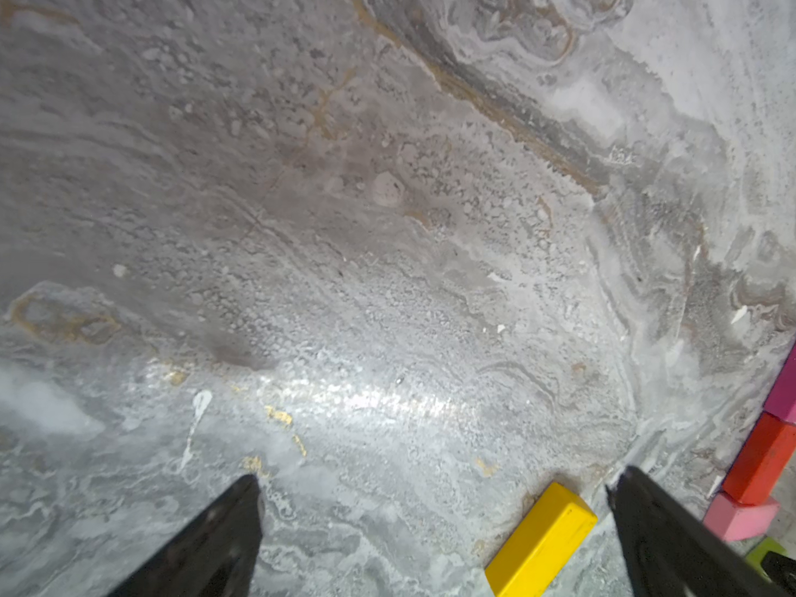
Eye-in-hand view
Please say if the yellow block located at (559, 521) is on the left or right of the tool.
right
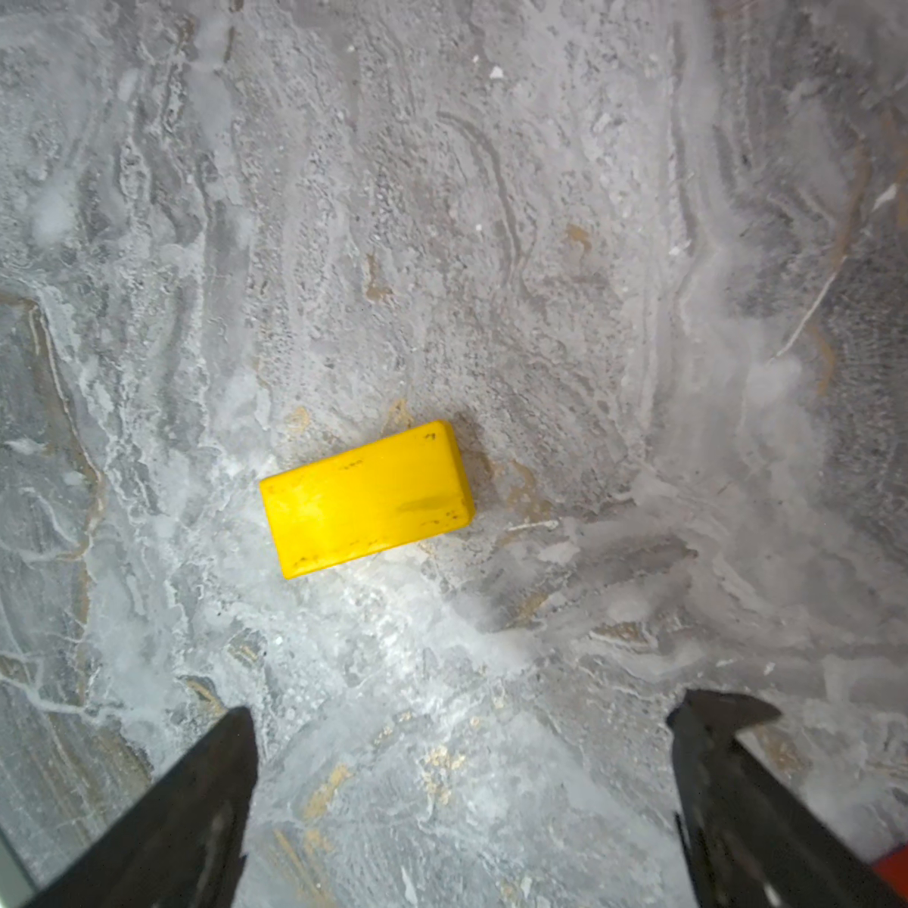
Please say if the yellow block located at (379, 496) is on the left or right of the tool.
left
